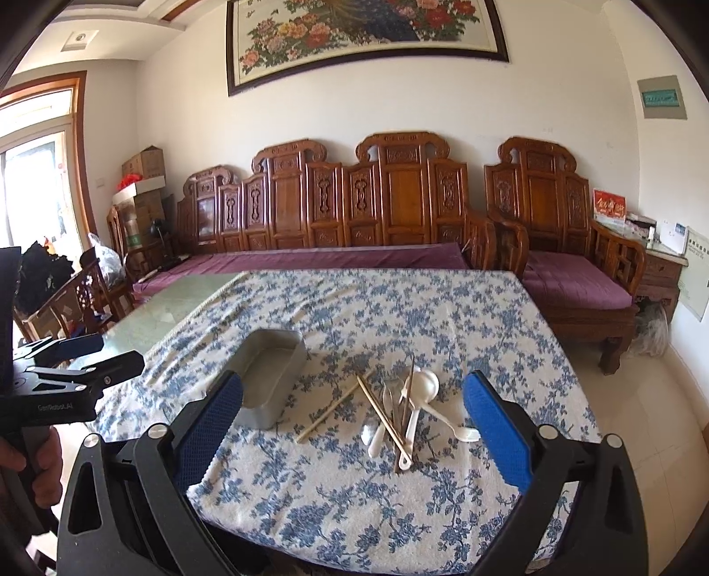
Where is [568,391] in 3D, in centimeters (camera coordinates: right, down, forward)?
(38.3, 16.5, 35.1)

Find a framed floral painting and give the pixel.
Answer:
[363,35]

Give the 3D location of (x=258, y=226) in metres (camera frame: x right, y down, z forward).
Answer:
(-0.617, -0.475, 1.671)

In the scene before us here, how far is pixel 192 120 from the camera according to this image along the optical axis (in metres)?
1.510

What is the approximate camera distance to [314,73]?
1.248 m

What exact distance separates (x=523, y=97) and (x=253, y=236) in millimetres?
1943

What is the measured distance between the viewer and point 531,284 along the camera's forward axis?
87.7 cm

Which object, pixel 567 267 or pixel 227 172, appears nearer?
pixel 567 267

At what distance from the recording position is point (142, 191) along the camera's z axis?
4.911ft

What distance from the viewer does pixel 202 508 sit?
9.64 inches

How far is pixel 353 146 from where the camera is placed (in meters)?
1.424

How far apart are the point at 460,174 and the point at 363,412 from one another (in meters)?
1.351

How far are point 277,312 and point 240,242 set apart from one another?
123.7 centimetres

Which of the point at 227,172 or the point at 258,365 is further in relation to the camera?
the point at 227,172

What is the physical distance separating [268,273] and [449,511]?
0.919 m

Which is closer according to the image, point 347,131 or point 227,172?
point 347,131

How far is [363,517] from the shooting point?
0.248 m

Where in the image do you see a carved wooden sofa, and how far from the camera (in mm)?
(355, 209), 1487 mm

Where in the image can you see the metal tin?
[271,375]

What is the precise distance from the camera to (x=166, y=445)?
6.1 centimetres
